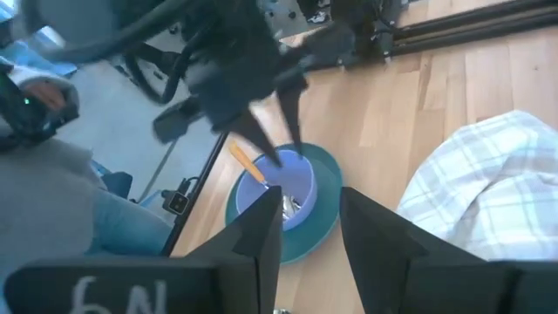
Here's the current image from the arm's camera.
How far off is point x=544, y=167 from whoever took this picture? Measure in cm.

Around 34.6 centimetres.

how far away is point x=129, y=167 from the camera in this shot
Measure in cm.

281.3 centimetres, roughly.

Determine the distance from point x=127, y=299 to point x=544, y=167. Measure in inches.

Around 18.3 inches.

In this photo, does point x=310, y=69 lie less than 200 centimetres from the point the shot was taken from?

Yes

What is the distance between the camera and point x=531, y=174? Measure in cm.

Approximately 34.2 centimetres.

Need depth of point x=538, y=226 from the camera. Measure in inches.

About 12.5 inches.

